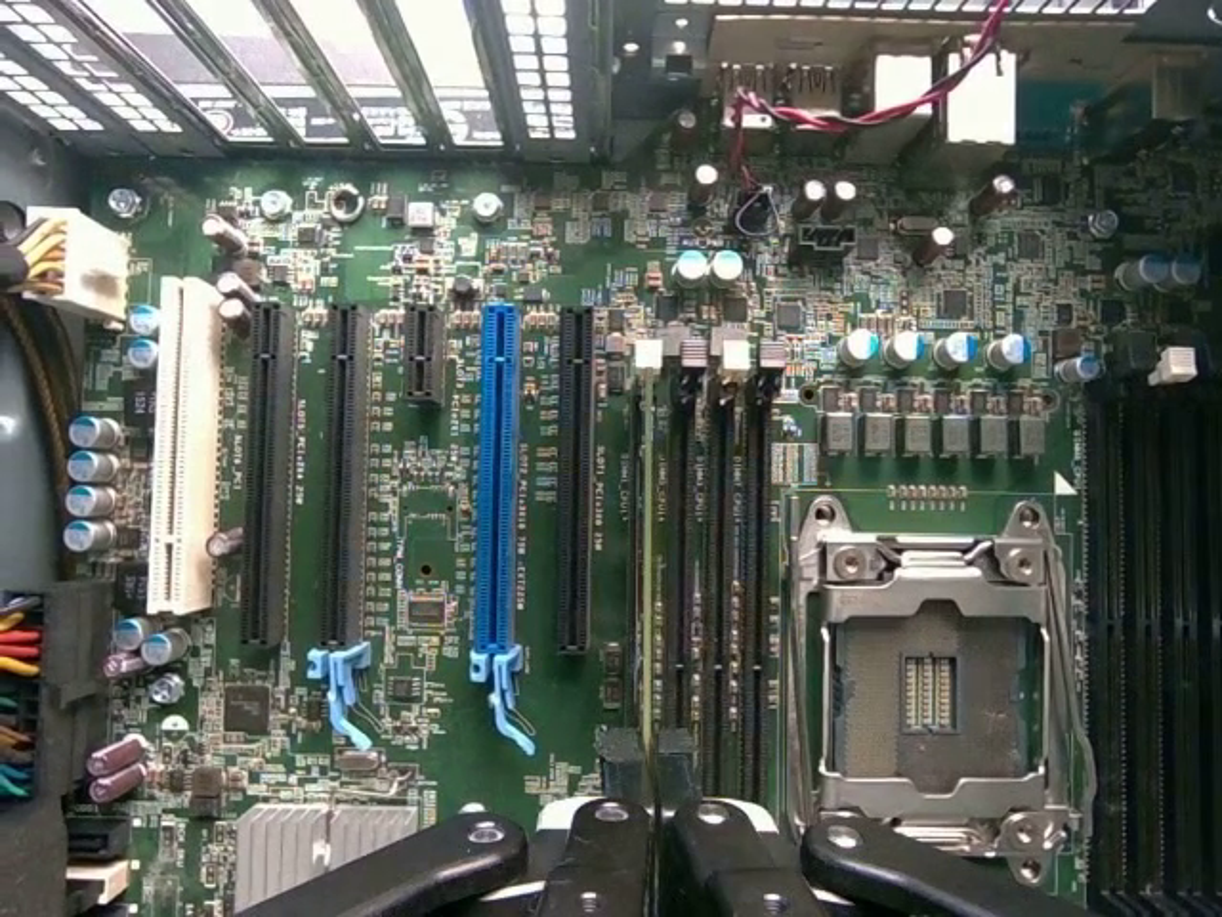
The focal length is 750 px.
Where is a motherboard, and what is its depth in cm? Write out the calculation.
Position in the image: (503, 469)
Edge pixels: (65, 538), (1087, 518)
Size in the image = sqrt((1087 - 65)**2 + (538 - 518)**2) = 1022 px
Physical size ~ 27.4 cm
Distance from the camera = focal length * physical size / size in the image = 750 * 27.4 / 1022 = 20.1 cm
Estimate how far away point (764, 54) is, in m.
0.19
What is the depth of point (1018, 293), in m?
0.21
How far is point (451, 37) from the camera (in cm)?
15.5
